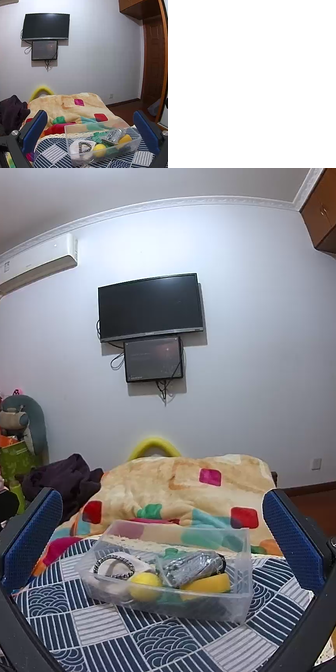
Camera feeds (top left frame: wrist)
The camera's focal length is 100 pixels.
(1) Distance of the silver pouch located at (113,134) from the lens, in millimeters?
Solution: 315 millimeters.
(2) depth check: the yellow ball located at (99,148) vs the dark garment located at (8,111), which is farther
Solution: The dark garment.
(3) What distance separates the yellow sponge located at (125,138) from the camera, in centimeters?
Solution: 29.7 centimeters.
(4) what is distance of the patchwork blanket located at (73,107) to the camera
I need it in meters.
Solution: 0.814 meters.
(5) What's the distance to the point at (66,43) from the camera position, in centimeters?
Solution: 152.9 centimeters.
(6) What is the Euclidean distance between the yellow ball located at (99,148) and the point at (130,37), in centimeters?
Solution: 224.1 centimeters.
